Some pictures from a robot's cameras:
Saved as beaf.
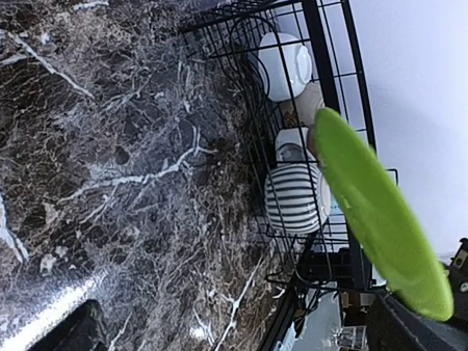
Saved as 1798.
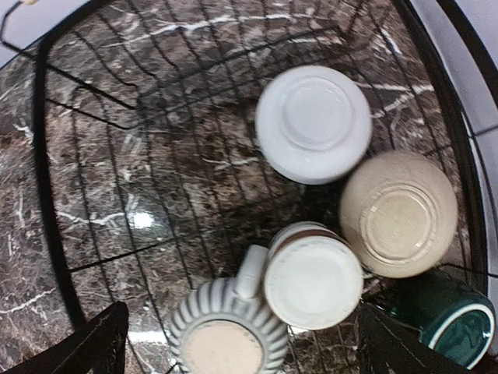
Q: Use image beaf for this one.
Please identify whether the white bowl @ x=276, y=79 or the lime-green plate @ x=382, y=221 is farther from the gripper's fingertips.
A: white bowl
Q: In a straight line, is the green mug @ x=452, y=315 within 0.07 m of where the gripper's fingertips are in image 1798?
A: No.
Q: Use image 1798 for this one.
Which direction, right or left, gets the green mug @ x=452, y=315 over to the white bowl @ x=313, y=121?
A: left
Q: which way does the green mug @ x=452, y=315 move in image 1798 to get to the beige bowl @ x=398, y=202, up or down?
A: up
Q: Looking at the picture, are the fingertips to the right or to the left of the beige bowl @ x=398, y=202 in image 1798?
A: left
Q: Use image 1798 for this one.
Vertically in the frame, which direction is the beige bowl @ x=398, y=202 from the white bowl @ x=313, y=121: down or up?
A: down
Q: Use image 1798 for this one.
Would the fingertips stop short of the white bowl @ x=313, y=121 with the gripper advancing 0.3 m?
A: No.
